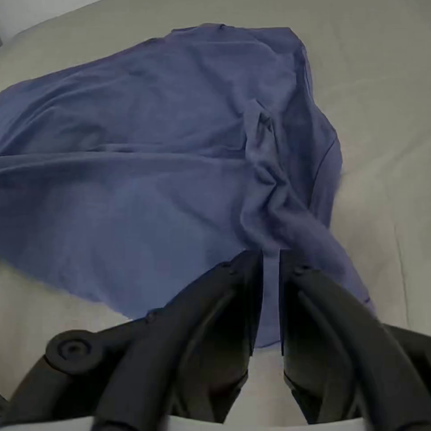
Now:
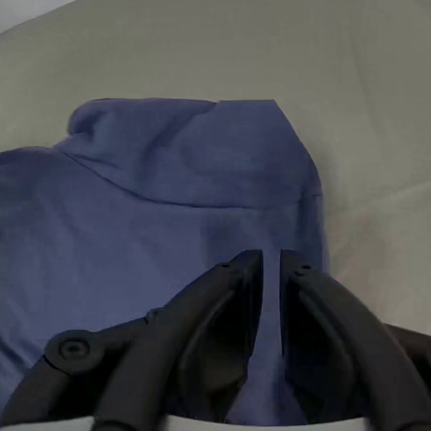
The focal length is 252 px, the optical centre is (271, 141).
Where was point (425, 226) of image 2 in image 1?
[375, 98]
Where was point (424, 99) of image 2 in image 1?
[379, 42]
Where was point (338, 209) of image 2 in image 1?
[317, 87]
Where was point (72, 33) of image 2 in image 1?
[111, 18]
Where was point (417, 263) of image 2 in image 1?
[371, 114]
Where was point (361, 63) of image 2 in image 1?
[336, 24]
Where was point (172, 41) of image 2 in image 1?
[204, 17]
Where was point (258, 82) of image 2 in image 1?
hidden
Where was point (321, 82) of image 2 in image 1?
[308, 34]
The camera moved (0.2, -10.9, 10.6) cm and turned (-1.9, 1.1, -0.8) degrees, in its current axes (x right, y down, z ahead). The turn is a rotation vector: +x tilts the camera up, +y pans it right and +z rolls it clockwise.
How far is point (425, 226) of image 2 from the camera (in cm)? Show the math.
Same point in image 1: (375, 98)
Lens distortion: too large to triangulate
Depth by eye ≈ 14.2 cm
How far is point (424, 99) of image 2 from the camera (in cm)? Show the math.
Same point in image 1: (379, 42)
Lens distortion: too large to triangulate
Depth by eye ≈ 21.0 cm
